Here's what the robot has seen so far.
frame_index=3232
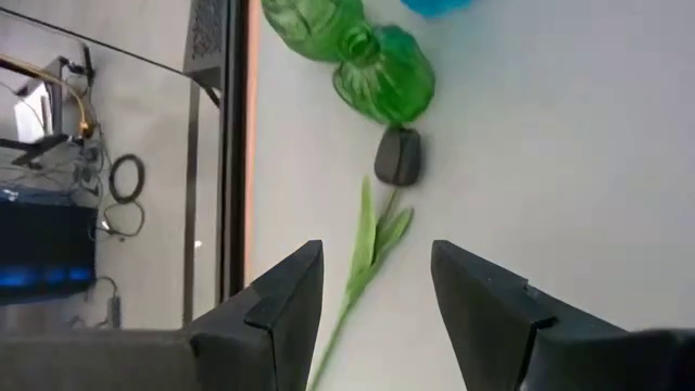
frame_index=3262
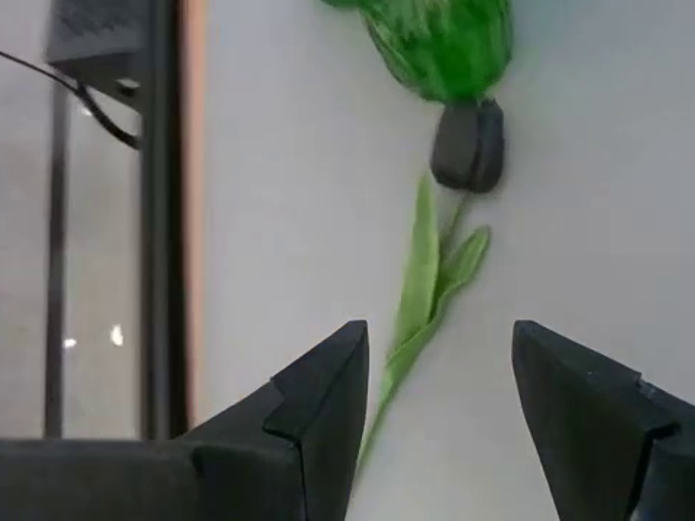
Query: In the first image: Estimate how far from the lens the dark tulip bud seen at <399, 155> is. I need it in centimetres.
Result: 25.7 centimetres
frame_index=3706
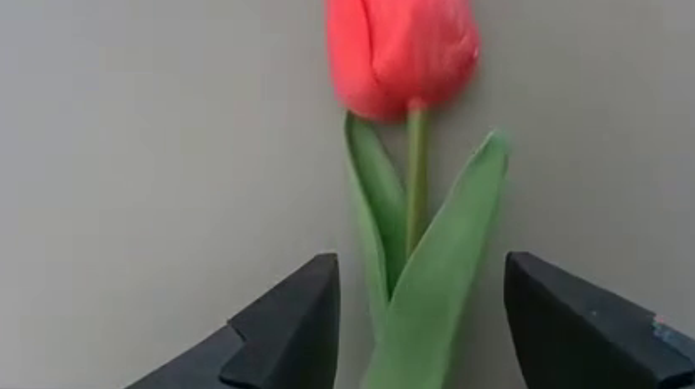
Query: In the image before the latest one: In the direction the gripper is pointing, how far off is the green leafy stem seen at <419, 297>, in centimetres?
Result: 12.4 centimetres
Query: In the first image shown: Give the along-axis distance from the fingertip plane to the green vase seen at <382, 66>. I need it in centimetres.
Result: 16.0 centimetres
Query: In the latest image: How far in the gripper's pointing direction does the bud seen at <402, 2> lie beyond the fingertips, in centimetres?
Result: 1.8 centimetres
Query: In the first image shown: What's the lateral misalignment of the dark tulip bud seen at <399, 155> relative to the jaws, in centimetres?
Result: right: 2.5 centimetres
